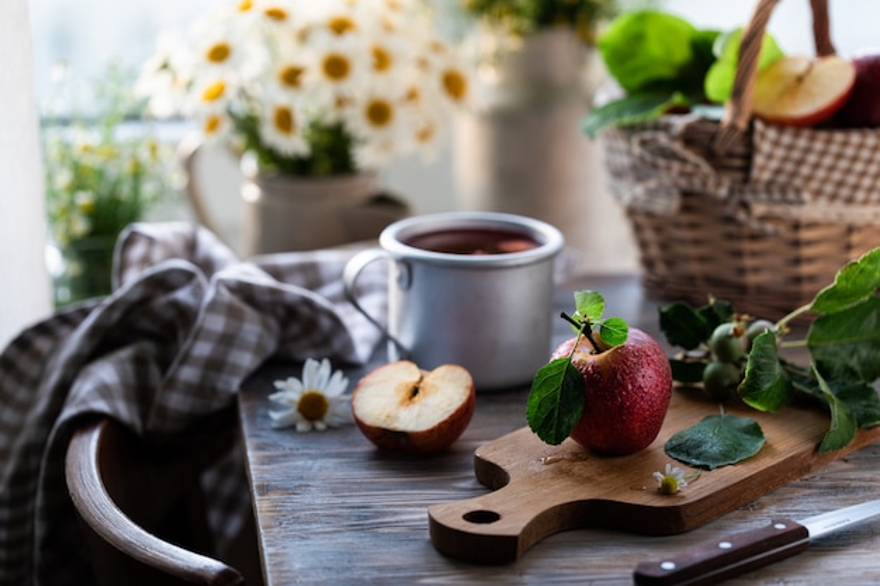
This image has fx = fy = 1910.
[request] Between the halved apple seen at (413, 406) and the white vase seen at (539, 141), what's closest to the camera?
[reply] The halved apple
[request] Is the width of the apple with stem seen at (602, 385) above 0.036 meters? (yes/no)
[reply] Yes
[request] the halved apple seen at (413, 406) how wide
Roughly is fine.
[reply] Roughly 0.07 meters
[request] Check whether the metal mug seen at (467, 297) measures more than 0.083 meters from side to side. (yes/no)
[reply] Yes
